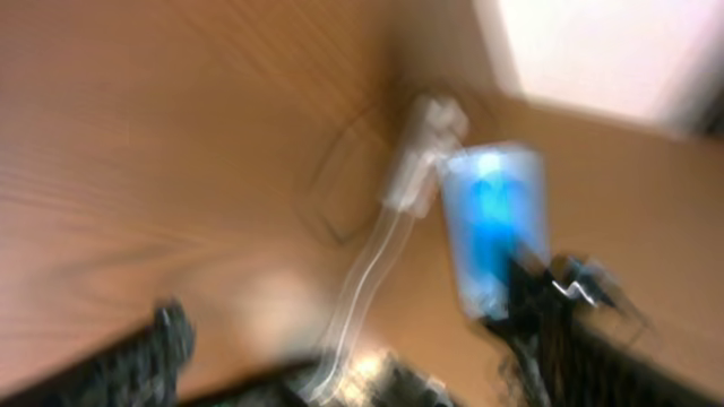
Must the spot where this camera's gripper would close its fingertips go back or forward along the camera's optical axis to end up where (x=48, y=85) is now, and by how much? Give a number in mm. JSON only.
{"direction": "forward", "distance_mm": 138}

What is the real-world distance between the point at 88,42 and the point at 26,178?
3.94 inches

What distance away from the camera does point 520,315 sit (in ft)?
1.084

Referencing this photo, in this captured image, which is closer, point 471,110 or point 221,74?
point 221,74

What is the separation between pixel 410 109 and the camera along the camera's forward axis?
24.46 inches

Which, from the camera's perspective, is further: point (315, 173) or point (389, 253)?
point (389, 253)

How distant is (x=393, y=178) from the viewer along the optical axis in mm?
675

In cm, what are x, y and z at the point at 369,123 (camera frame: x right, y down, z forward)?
(0.7, -11.8, 54.1)

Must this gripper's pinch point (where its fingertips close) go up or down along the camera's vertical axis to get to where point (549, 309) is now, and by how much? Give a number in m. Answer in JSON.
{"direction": "down", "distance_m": 0.063}

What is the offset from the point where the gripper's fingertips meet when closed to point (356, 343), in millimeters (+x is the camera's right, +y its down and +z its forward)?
(-18, 294, 768)

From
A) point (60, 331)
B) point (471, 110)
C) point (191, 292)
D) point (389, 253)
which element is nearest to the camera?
point (60, 331)

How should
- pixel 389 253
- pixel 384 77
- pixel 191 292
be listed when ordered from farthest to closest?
pixel 389 253 → pixel 384 77 → pixel 191 292

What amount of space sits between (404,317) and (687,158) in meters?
0.791

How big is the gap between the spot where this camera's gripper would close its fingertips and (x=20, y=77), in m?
0.268

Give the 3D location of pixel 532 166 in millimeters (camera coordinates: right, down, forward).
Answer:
(439, -98, 961)

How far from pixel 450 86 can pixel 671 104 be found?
46.5cm

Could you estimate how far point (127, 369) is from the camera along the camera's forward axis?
7.1 centimetres

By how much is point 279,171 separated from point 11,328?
0.265m

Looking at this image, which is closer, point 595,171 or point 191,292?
point 191,292

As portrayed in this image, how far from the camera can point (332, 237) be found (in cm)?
58.8

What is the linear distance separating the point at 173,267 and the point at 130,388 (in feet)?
1.074

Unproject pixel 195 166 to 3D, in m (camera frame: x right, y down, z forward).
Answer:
(-0.158, -0.035, 0.342)

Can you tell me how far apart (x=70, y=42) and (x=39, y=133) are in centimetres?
6.3

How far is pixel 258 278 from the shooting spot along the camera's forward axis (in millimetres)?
480

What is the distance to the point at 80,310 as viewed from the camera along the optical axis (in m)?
0.309

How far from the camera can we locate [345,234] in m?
0.618

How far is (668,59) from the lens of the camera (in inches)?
24.71
